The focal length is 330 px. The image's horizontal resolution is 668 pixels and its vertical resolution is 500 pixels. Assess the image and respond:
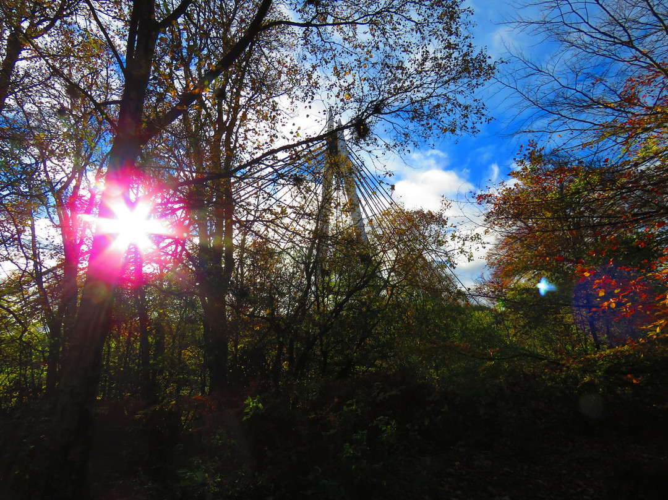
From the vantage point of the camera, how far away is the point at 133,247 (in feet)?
18.2

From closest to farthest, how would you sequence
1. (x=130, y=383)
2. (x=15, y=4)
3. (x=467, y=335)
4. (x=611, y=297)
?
(x=15, y=4), (x=130, y=383), (x=611, y=297), (x=467, y=335)

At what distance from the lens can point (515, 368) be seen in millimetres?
6191

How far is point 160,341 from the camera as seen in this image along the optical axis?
7160 mm

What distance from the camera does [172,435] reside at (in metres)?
4.42

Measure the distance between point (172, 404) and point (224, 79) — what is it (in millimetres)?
4620

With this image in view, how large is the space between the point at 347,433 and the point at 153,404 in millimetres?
3091

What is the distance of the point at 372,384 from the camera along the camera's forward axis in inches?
216

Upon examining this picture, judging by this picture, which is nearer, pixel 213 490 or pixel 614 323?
pixel 213 490

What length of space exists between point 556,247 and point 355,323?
5165mm

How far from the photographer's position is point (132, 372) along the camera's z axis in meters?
6.85

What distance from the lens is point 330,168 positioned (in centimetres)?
627

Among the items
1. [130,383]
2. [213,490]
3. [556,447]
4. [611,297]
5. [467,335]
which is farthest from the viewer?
[467,335]

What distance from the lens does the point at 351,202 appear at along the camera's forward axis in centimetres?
604

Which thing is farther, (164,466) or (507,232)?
(507,232)

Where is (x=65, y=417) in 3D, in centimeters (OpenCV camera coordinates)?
(-266, 166, 329)

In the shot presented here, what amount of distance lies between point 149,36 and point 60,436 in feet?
14.9

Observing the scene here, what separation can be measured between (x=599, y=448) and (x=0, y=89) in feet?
31.6

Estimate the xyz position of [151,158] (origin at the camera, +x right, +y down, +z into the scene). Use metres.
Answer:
(-2.86, -1.43, 5.20)

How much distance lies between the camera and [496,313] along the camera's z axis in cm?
1191

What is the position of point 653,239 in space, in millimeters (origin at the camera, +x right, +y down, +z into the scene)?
(4101, -131, 4258)

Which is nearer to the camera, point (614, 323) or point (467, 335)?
point (614, 323)

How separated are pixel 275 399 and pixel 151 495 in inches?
66.7
